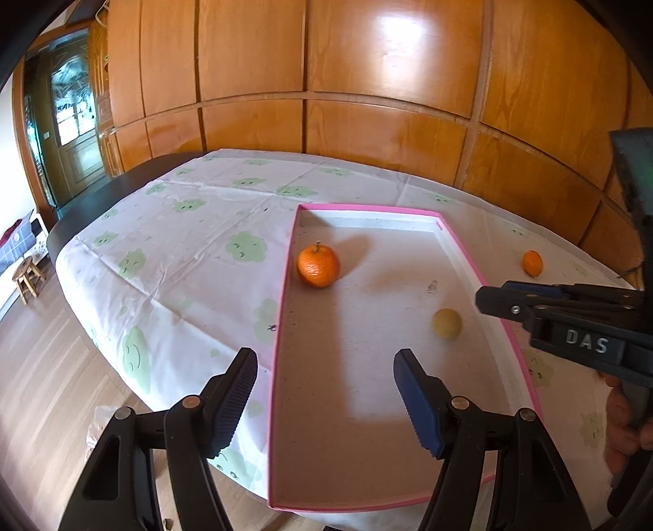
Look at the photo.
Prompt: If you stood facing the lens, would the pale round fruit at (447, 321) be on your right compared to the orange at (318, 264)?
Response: no

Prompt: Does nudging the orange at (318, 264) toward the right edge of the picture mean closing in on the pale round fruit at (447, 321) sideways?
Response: yes

